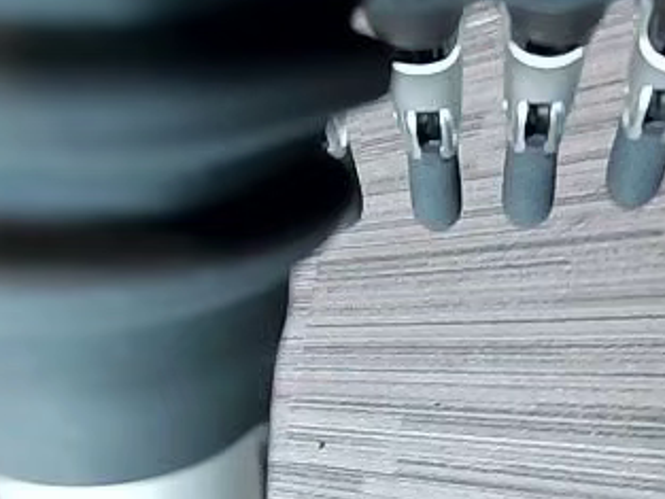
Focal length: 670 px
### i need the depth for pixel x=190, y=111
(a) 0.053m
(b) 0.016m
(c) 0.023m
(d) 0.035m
(a)

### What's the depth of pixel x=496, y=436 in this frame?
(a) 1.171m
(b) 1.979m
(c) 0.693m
(c)

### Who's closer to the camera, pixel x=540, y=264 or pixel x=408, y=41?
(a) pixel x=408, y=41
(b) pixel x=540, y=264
(a)

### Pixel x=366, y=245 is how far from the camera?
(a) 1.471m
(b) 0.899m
(b)

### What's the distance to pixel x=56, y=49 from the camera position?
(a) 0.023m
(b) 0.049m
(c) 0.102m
(b)

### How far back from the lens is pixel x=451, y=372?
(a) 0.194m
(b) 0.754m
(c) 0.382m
(b)

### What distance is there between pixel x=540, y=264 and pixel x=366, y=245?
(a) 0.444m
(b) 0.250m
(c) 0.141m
(b)

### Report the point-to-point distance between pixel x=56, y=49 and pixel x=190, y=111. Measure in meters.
0.009m

